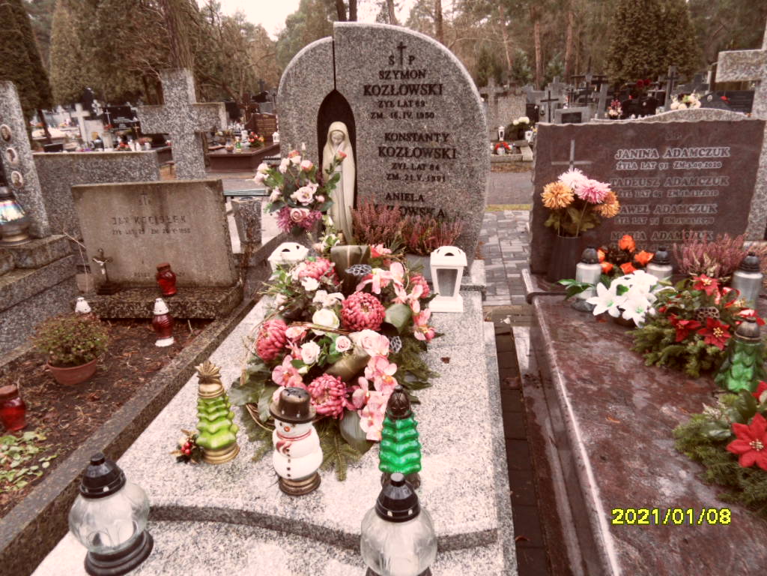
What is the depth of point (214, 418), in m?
1.247
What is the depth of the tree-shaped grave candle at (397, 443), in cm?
134.0
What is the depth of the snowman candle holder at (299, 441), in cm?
118.9
